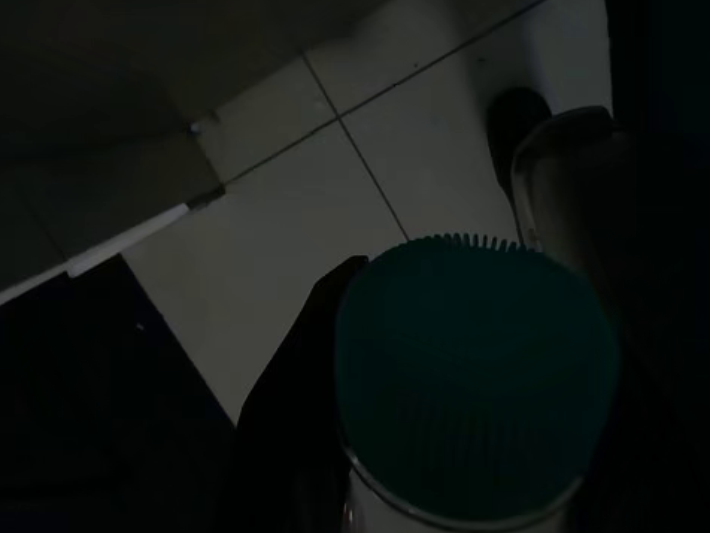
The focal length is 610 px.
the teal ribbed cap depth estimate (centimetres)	6.8
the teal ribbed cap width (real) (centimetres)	3.2
